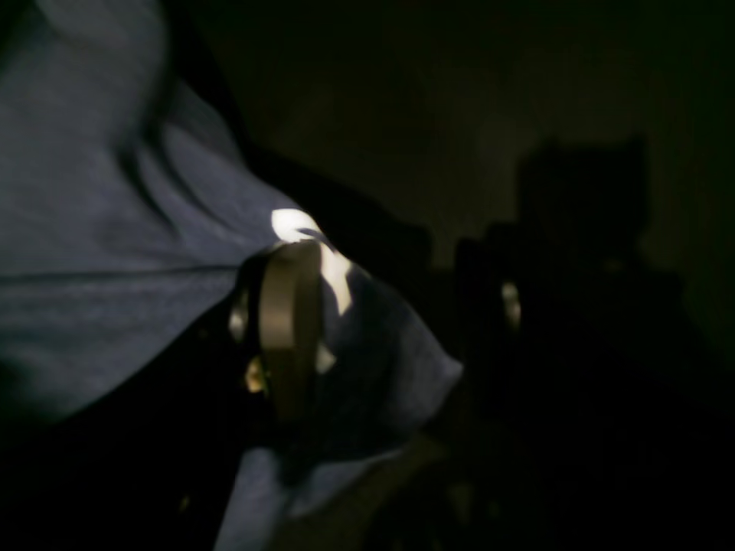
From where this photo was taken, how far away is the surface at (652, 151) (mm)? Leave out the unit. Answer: 152
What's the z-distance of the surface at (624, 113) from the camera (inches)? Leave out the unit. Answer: 6.1
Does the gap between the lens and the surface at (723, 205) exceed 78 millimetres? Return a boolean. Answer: True
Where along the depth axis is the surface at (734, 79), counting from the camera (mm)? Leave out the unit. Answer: 146
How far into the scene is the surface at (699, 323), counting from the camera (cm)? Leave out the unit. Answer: 14.6
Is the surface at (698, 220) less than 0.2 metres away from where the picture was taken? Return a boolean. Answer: True
